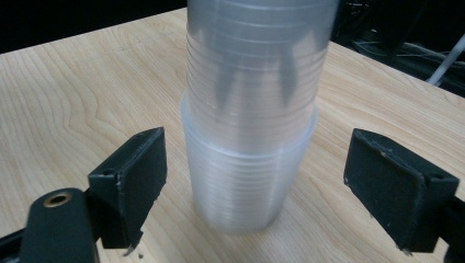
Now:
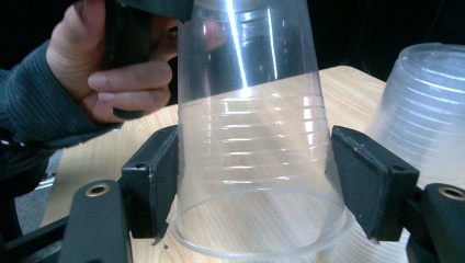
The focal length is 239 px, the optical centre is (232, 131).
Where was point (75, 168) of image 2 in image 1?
out of view
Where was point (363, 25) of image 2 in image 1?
out of view
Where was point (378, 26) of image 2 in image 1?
out of view
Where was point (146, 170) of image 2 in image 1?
on the gripper
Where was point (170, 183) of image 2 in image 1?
on the gripper
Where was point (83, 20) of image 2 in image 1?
out of view
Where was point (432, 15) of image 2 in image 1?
out of view
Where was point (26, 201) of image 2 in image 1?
out of view
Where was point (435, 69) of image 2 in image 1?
out of view
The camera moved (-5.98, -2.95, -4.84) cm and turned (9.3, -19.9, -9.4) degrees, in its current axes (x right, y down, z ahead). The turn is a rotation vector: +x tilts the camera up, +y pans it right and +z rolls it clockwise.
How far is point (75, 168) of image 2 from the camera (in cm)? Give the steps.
Match in image 1: out of view, so can't triangulate
Depth ≈ 33.3 cm
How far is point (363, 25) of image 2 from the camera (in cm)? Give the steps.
Match in image 1: out of view, so can't triangulate
Depth ≈ 120.8 cm
